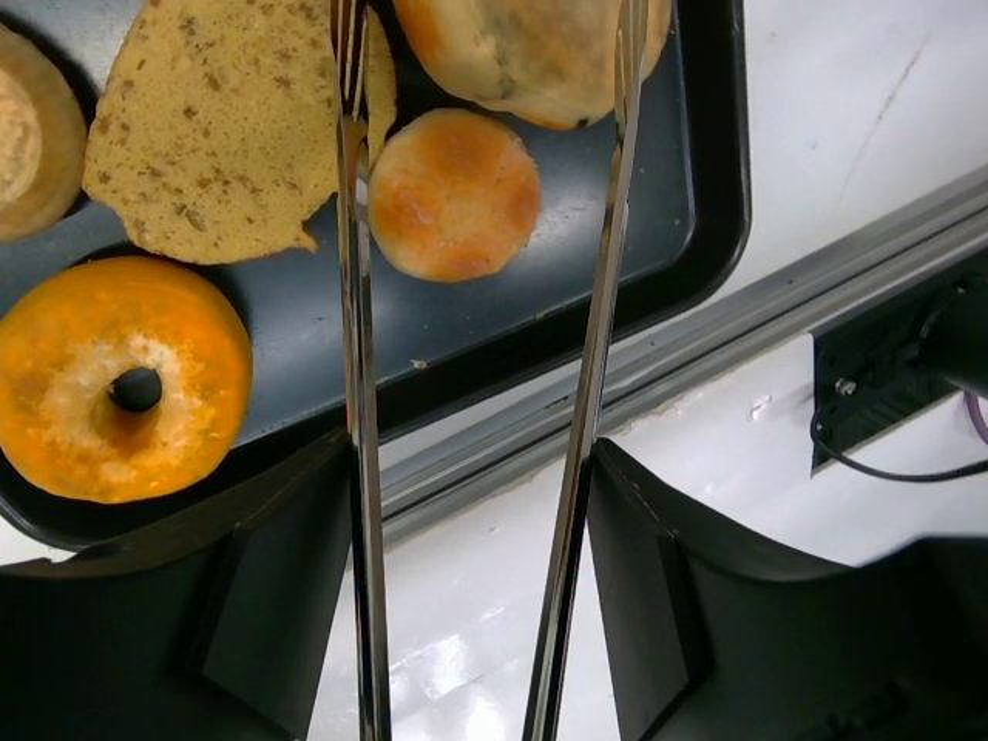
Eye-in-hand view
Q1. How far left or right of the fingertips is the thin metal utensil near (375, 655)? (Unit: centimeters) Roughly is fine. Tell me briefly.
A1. Around 2 cm to the left.

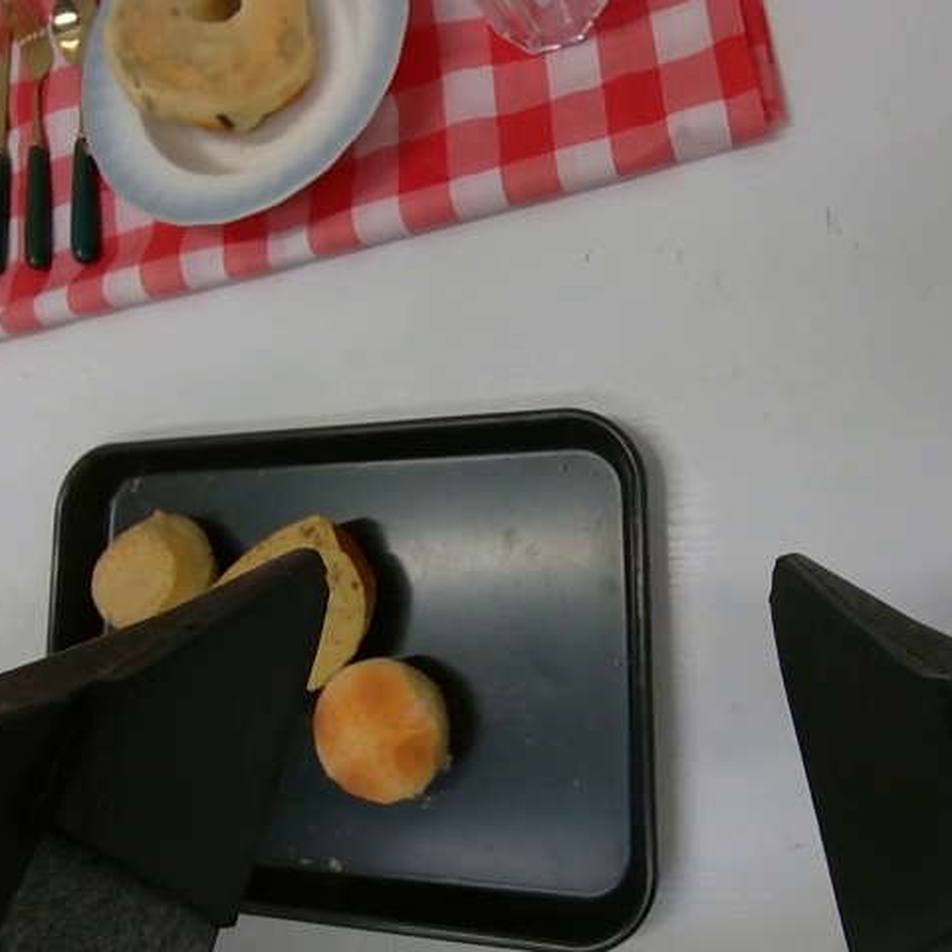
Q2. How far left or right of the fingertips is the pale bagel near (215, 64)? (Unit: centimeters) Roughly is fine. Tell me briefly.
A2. Around 19 cm to the left.

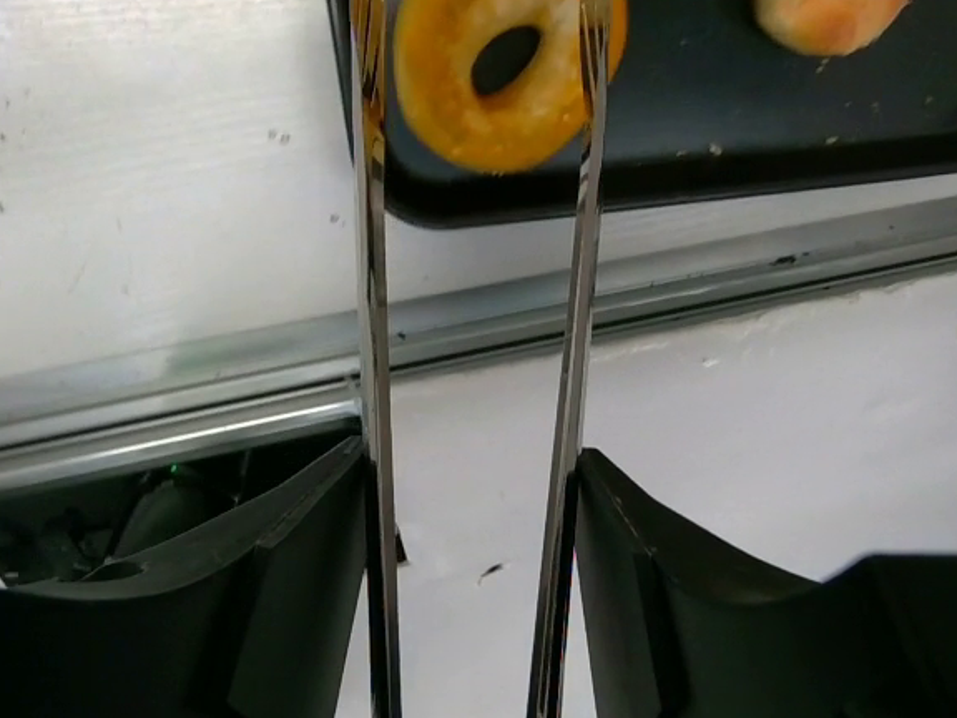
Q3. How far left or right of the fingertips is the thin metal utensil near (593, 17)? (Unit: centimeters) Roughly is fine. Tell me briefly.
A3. Around 4 cm to the right.

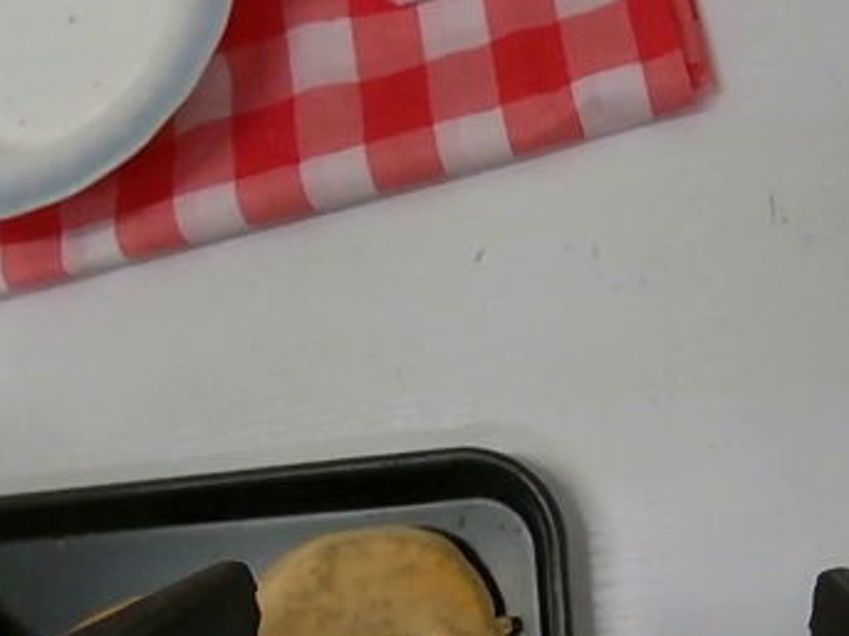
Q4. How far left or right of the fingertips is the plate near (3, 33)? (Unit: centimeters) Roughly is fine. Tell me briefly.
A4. Around 25 cm to the left.

